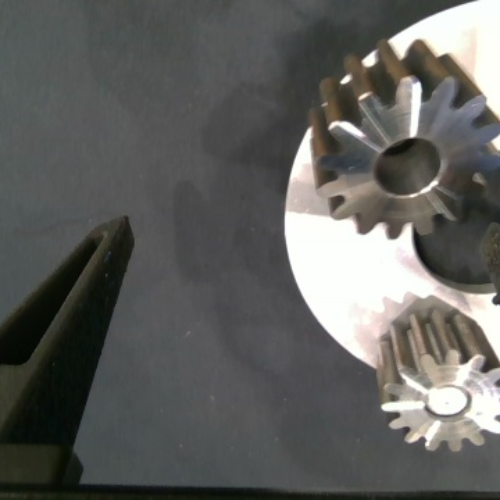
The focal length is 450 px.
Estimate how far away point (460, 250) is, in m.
0.161
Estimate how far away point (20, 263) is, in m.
0.188
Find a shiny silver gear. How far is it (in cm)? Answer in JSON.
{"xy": [431, 122], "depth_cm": 9.5}
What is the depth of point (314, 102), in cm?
14.9
